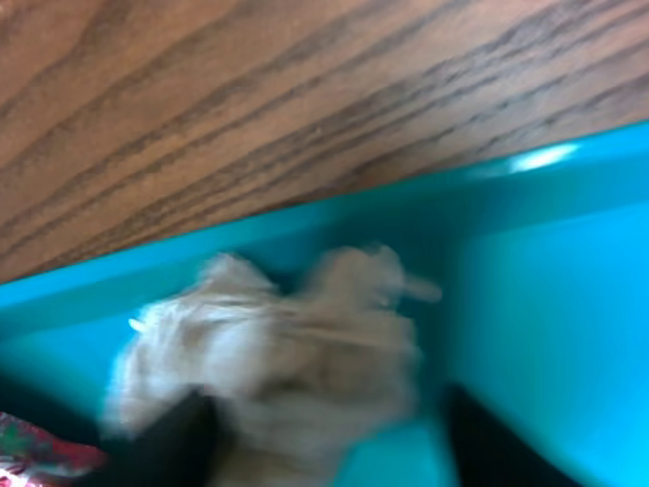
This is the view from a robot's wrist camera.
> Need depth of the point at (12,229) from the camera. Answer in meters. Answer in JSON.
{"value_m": 0.131}
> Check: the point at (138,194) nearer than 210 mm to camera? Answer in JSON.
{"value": true}
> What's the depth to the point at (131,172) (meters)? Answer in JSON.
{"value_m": 0.121}
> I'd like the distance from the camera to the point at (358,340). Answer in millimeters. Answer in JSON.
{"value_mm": 85}
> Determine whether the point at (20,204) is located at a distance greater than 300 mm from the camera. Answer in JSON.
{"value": false}
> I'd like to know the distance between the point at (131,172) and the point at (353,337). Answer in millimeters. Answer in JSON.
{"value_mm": 78}
